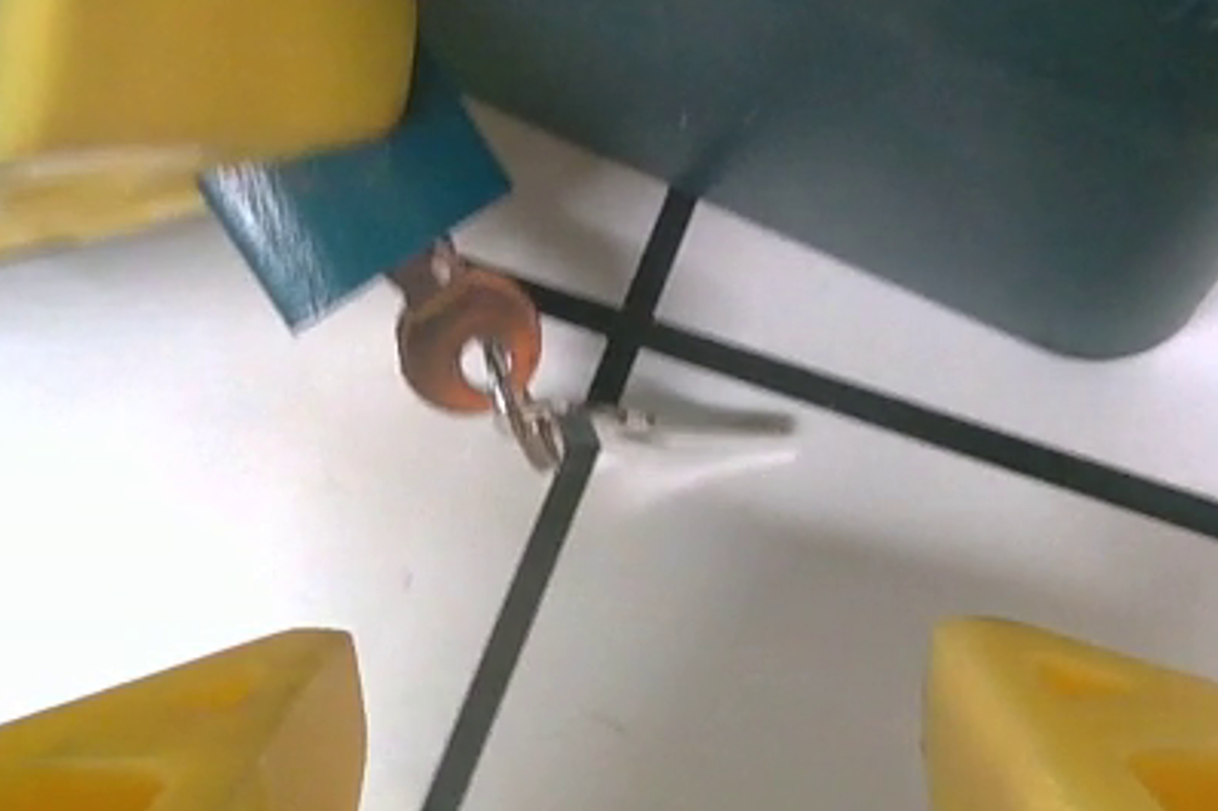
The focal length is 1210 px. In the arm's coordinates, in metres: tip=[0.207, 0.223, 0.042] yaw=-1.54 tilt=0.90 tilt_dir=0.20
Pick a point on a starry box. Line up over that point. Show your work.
Starry box: at (1014, 139)
Where the gripper would land: (709, 708)
Offset right in the image: about 0.031 m
Offset up in the image: about 0.036 m
Image right, in the arm's axes = (cos(yaw), sin(yaw)) = (cos(-1.54), sin(-1.54)) = (0.031, -1.000)
Image up, in the arm's axes = (-sin(yaw), cos(yaw)) = (1.000, 0.031)
Move = offset right * image right + offset up * image up = 0.031 * (0.031, -1.000) + 0.036 * (1.000, 0.031) = (0.037, -0.030) m
Goal = tip + move = (0.207, 0.223) + (0.037, -0.030) = (0.244, 0.193) m
Distance to move = sqrt(0.037^2 + (-0.030)^2) = 0.048 m
Already lined up (within 0.02 m)? 0.048 >= 0.02, so no
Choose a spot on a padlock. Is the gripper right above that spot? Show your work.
Padlock: at (347, 227)
Where the gripper would land: (709, 708)
Offset right in the image: about -0.023 m
Offset up in the image: about 0.038 m
Image right, in the arm's axes = (cos(yaw), sin(yaw)) = (cos(-1.54), sin(-1.54)) = (0.031, -1.000)
Image up, in the arm's axes = (-sin(yaw), cos(yaw)) = (1.000, 0.031)
Move = offset right * image right + offset up * image up = -0.023 * (0.031, -1.000) + 0.038 * (1.000, 0.031) = (0.037, 0.024) m
Goal = tip + move = (0.207, 0.223) + (0.037, 0.024) = (0.244, 0.247) m
Distance to move = sqrt(0.037^2 + 0.024^2) = 0.044 m
Lined up (within 0.02 m)? 0.044 >= 0.02, so no
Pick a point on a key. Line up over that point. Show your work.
Key: at (466, 338)
Where the gripper would land: (709, 708)
Offset right in the image: about -0.018 m
Offset up in the image: about 0.033 m
Image right, in the arm's axes = (cos(yaw), sin(yaw)) = (cos(-1.54), sin(-1.54)) = (0.031, -1.000)
Image up, in the arm's axes = (-sin(yaw), cos(yaw)) = (1.000, 0.031)
Move = offset right * image right + offset up * image up = -0.018 * (0.031, -1.000) + 0.033 * (1.000, 0.031) = (0.032, 0.019) m
Goal = tip + move = (0.207, 0.223) + (0.032, 0.019) = (0.239, 0.242) m
Distance to move = sqrt(0.032^2 + 0.019^2) = 0.037 m
Already lined up (within 0.02 m)? 0.037 >= 0.02, so no
